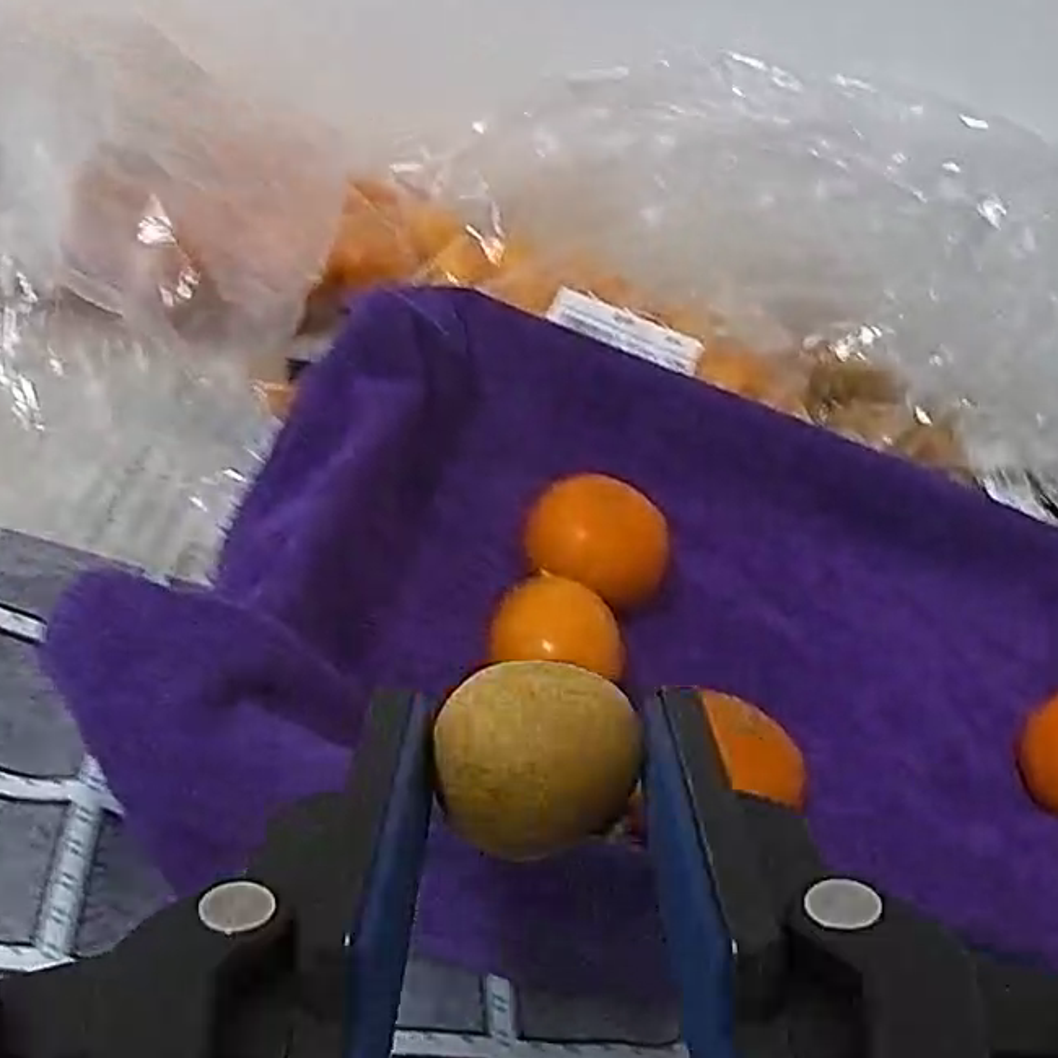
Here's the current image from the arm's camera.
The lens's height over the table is 18 cm.
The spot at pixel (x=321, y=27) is 6 cm above the table.
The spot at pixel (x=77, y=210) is 4 cm above the table.
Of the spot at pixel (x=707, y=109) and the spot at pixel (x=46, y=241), the spot at pixel (x=46, y=241) is lower.
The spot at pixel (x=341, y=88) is 4 cm above the table.
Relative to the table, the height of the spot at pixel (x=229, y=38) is 5 cm.
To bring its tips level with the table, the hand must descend 8 cm.
